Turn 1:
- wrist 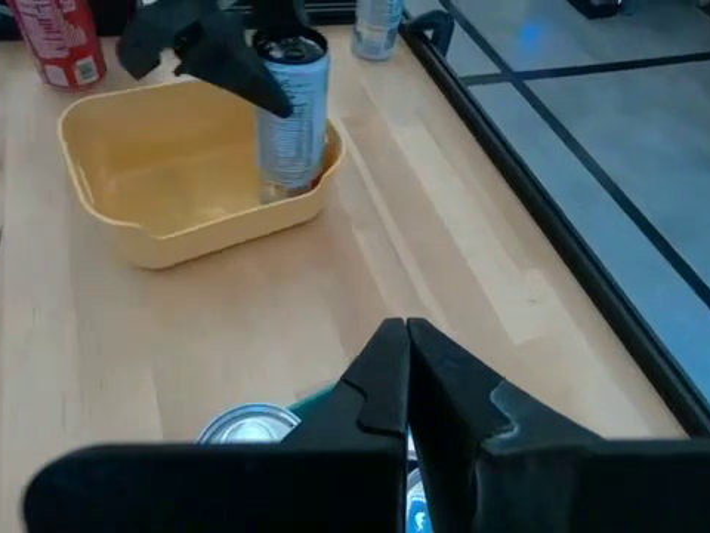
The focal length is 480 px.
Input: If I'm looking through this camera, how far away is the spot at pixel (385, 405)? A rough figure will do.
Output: 7 centimeters
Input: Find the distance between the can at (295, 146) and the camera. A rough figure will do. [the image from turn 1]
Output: 37 centimeters
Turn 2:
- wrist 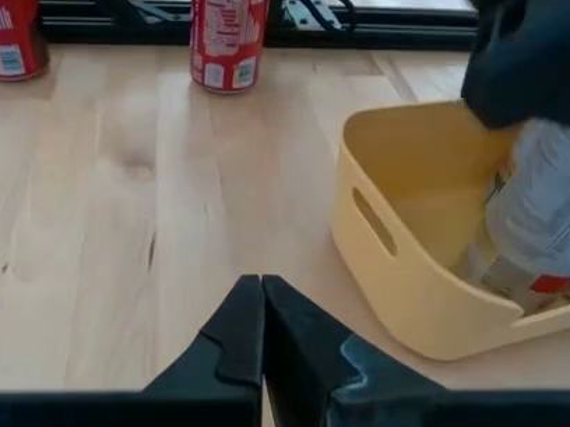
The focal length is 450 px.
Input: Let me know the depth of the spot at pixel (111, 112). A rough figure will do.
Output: 38 centimeters
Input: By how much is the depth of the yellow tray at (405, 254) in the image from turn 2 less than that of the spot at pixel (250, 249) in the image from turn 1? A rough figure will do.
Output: 19 centimeters
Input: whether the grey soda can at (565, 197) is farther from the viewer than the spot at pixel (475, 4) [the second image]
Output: Yes
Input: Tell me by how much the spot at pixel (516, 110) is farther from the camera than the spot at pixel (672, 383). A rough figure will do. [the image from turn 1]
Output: 171 centimeters
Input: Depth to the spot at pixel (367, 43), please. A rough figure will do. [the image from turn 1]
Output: 61 centimeters
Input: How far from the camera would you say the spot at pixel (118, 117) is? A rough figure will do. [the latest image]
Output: 37 centimeters
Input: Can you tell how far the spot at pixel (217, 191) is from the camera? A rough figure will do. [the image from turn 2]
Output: 33 centimeters
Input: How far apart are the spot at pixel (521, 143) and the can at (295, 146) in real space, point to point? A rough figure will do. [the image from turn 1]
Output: 181 centimeters
